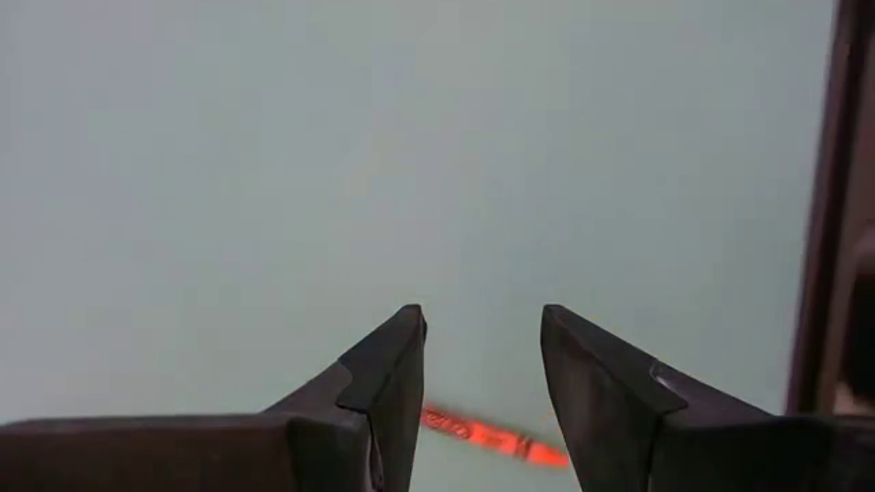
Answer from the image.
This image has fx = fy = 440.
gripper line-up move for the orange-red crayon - right: 1.9 centimeters, down: 9.5 centimeters
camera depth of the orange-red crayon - 20.0 centimeters
